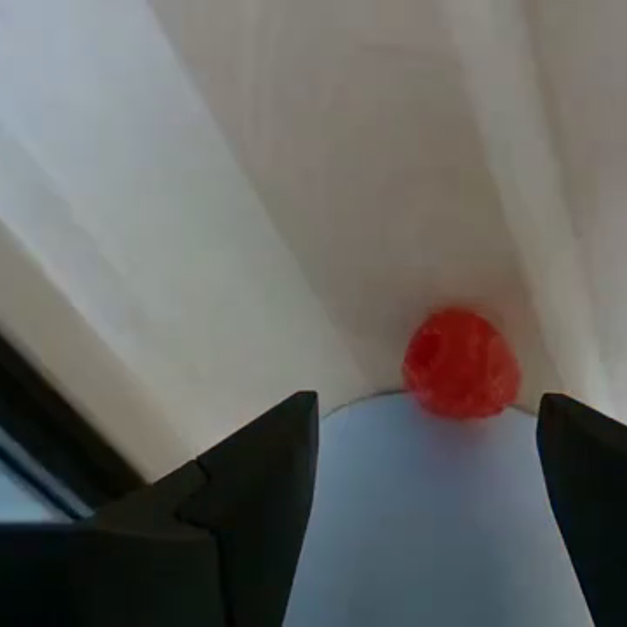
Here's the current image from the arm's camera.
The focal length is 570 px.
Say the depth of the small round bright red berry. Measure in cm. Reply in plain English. The small round bright red berry sits 12.1 cm from the camera.
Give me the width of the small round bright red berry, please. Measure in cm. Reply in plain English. The span of the small round bright red berry from edge to edge is 2.6 cm.
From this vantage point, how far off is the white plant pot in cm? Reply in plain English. The camera depth at the white plant pot is 12.2 cm.
